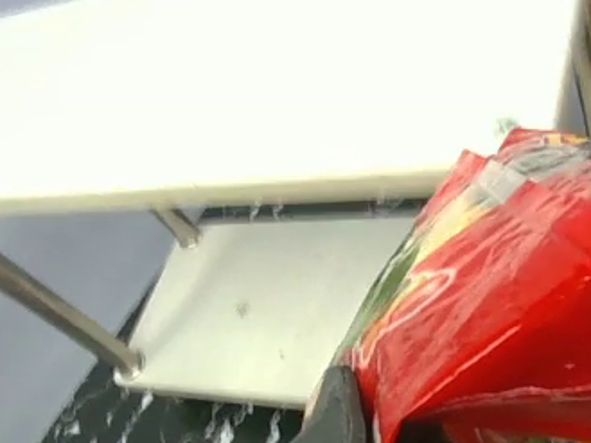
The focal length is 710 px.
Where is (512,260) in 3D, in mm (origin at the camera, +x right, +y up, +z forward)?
(34, -6, 107)

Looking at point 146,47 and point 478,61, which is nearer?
point 478,61

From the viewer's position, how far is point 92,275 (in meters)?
0.905

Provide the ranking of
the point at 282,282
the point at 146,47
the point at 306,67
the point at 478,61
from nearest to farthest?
the point at 478,61 < the point at 306,67 < the point at 146,47 < the point at 282,282

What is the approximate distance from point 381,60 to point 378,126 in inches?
1.82

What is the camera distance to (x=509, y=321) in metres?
0.098

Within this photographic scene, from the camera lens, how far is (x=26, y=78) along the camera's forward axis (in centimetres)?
53.4

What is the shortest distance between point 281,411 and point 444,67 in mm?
446

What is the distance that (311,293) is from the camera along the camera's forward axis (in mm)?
670

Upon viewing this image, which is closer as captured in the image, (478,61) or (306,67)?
(478,61)

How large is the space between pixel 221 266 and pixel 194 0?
1.073 feet

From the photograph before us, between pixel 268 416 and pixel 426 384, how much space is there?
0.612m

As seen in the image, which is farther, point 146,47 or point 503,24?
point 146,47

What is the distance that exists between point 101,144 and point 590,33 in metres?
0.292

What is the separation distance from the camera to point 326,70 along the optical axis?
1.216ft

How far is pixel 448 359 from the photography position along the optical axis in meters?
0.099

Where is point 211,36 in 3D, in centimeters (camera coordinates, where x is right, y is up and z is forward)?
(-4.9, 11.0, 44.8)

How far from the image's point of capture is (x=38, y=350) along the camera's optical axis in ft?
2.850

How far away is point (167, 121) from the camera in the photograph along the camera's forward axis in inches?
16.19

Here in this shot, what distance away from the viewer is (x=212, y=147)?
0.376 metres

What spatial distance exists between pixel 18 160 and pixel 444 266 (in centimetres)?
40.0

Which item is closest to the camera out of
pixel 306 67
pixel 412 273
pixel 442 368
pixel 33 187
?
pixel 442 368

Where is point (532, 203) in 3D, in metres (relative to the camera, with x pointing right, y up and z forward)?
(0.040, 0.003, 0.117)
